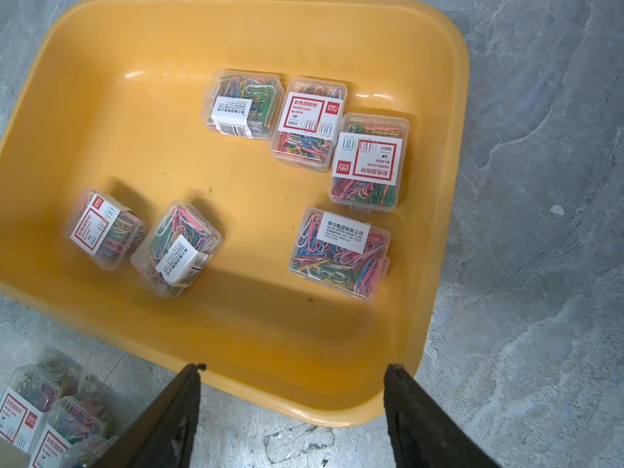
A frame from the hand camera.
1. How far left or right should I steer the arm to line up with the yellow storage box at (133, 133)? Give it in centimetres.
16.9 to the left
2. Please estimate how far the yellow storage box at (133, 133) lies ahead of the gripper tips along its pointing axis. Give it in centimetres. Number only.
23.4
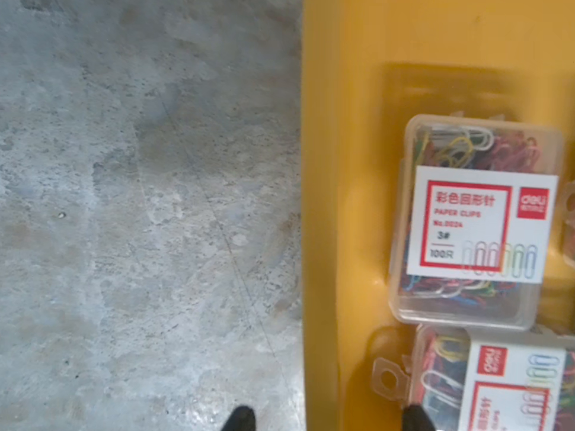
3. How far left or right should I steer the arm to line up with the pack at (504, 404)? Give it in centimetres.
6.5 to the right
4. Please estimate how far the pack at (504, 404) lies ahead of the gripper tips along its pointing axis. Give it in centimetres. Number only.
3.6
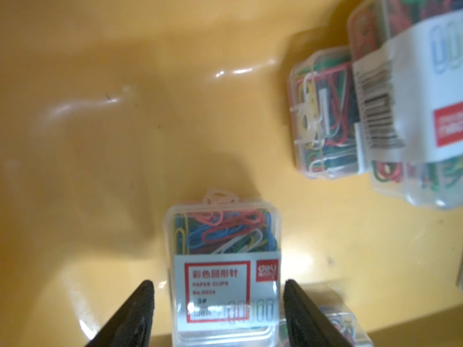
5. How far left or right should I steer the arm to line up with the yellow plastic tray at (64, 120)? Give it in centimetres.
7.1 to the left
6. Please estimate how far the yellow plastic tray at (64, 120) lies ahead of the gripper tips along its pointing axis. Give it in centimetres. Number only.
3.0
